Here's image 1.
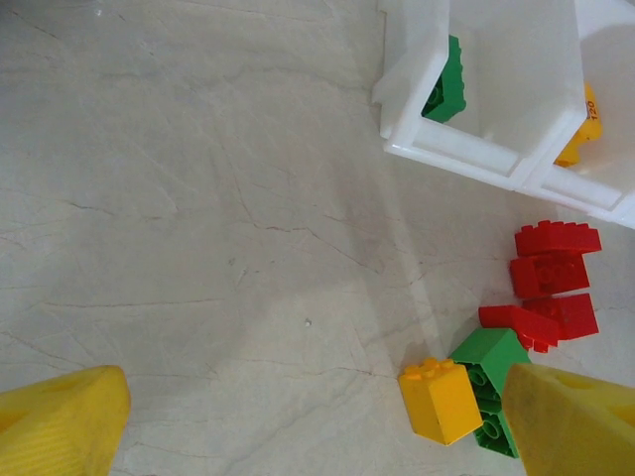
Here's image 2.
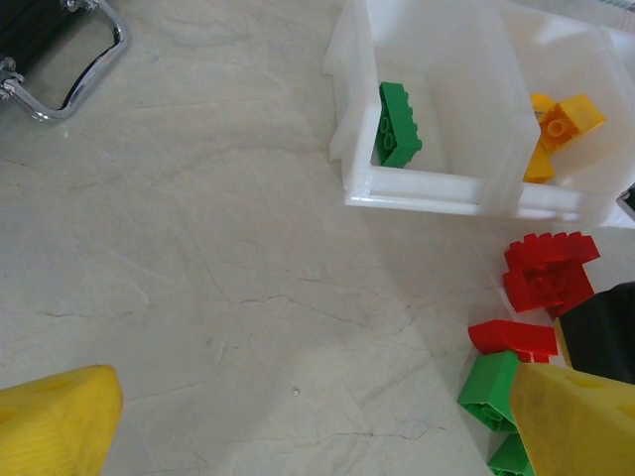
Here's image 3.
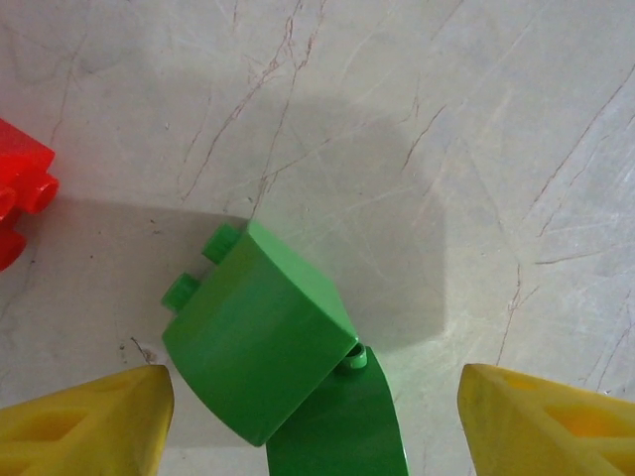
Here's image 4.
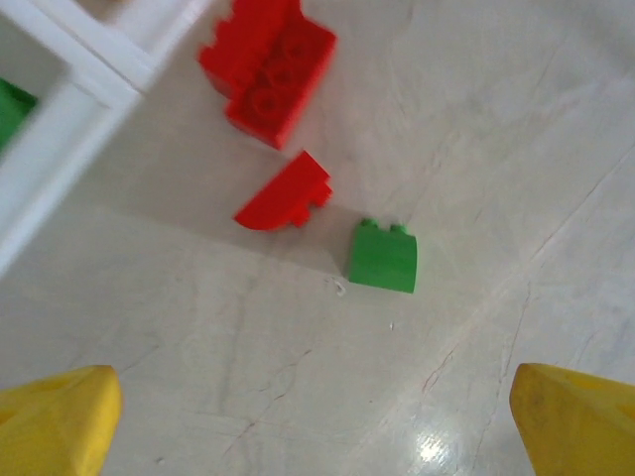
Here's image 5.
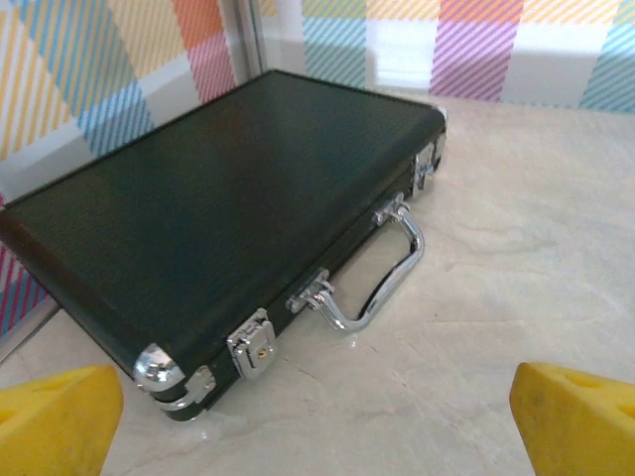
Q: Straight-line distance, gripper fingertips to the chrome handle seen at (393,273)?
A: 18.5 cm
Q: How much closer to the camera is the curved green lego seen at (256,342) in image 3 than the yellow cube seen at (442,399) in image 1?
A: 15.9 cm
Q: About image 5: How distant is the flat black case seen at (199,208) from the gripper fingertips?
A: 18.0 cm
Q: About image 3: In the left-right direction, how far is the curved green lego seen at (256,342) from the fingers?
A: Left 1.1 cm
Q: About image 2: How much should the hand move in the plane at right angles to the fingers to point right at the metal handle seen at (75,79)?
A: Left 17.0 cm, up 5.4 cm
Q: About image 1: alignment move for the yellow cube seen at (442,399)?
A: Right 7.8 cm, down 11.7 cm
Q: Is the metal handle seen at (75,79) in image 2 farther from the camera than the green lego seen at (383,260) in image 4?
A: Yes
